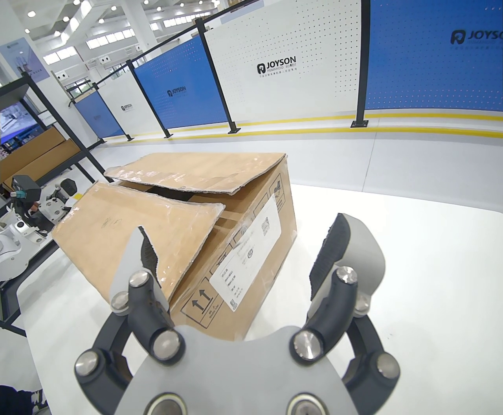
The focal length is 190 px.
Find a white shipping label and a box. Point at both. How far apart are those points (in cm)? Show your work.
White shipping label: at (238, 270), depth ≈ 20.2 cm
Box: at (217, 216), depth ≈ 16.3 cm
Gap in the image plane ≈ 5.9 cm
Depth gap = 20.2 − 16.3 = 3.9 cm
Distance = √(gap in the image plane² + depth gap²) = √(5.9² + 3.9²) = 7.1 cm
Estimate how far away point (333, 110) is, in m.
1.867
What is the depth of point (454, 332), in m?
0.197
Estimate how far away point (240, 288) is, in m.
0.214
